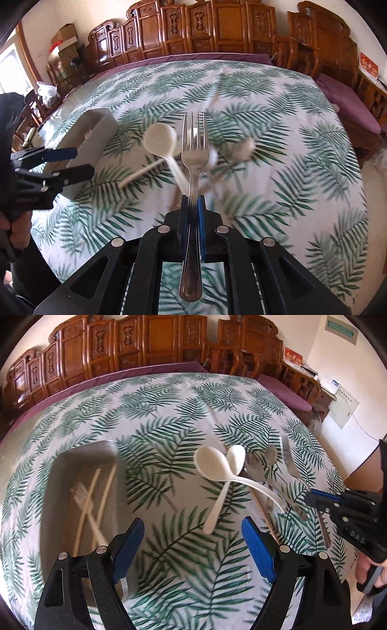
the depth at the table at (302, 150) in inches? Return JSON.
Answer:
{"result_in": 8.1}
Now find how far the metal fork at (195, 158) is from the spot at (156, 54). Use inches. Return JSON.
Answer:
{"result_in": 54.9}
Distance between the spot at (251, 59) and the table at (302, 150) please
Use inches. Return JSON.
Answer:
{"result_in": 33.8}
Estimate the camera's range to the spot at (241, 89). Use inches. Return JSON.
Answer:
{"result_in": 12.9}
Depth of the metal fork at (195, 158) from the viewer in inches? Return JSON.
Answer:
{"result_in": 5.7}
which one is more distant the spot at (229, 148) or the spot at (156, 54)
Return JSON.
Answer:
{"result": "spot at (156, 54)"}
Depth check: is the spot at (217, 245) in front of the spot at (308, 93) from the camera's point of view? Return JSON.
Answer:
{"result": true}
